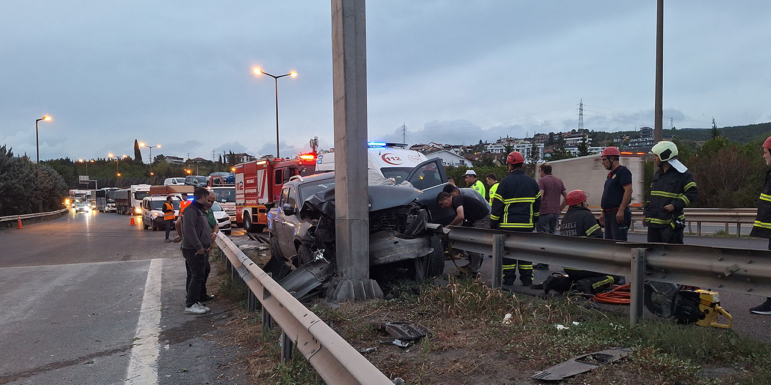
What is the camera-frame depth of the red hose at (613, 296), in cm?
569.1
